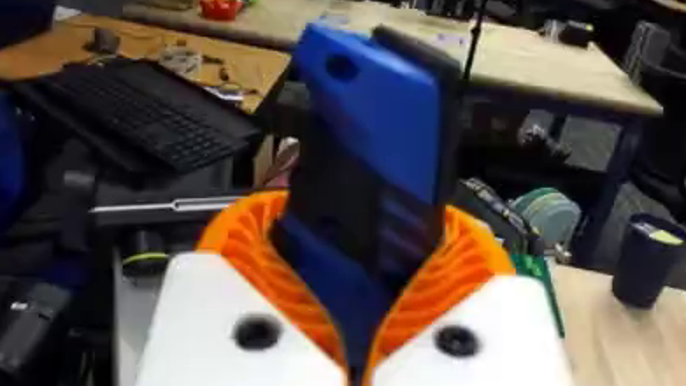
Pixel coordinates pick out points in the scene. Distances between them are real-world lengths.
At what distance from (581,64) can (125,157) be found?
179.5 cm

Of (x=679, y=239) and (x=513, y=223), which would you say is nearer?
(x=679, y=239)

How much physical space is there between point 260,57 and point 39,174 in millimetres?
648

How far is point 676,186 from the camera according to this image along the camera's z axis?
2159 millimetres

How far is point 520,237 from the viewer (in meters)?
0.928

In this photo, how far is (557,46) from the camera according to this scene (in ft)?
7.960

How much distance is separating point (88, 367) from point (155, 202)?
12.7 cm

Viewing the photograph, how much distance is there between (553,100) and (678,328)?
3.925 ft

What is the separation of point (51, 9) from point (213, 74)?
494 millimetres

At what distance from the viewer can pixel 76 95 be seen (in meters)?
1.016

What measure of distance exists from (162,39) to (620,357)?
4.722 feet

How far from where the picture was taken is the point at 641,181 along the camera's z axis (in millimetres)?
2251

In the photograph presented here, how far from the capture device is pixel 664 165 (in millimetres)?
2174

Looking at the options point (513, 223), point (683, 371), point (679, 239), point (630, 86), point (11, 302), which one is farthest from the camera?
point (630, 86)

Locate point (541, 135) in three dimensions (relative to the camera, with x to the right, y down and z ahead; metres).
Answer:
(0.764, -0.221, 2.467)

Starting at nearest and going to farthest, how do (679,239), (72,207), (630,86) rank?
(679,239)
(72,207)
(630,86)

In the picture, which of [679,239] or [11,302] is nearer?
[11,302]

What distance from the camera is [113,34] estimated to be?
169.2cm

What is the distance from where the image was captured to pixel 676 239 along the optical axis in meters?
0.801

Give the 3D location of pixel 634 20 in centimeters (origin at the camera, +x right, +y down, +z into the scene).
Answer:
(203.3, -120.9, 441.9)

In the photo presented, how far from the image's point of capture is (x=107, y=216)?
24.8 centimetres

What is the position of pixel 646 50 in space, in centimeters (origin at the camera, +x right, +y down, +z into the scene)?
(185.1, -87.5, 387.2)
